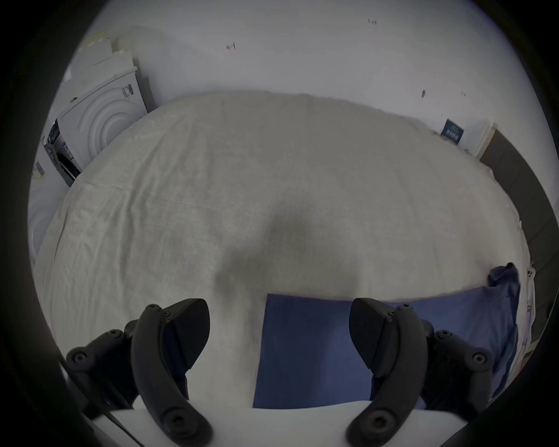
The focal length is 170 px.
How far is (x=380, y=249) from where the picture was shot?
6.85 inches

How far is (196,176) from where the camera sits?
0.788 ft

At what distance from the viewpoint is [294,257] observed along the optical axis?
17.2cm

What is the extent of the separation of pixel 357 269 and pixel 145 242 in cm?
27.1

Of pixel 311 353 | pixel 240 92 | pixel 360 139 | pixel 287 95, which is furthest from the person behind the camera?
pixel 240 92

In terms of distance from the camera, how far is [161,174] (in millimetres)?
249

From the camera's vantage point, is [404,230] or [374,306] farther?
[404,230]

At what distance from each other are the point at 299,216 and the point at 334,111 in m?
0.442

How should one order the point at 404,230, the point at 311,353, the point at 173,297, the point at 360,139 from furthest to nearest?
the point at 360,139 → the point at 404,230 → the point at 173,297 → the point at 311,353

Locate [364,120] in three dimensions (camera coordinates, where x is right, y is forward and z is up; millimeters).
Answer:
(265, 407, 325)

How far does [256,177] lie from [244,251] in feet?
0.375

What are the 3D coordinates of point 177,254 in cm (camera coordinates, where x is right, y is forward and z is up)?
(-12.2, 17.1, -3.6)

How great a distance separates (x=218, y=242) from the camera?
0.180 meters

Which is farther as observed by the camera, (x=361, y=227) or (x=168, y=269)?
(x=361, y=227)

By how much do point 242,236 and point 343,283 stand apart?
12.2cm

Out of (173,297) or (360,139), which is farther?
(360,139)

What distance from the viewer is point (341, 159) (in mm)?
266

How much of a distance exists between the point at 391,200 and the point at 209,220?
26.3 centimetres

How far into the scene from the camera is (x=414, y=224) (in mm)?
193

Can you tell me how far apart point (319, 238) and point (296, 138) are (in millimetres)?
223

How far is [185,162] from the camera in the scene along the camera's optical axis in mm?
263

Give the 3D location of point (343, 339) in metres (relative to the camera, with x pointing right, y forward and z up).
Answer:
(0.061, 0.125, -0.111)

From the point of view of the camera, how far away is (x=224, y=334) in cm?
12.9
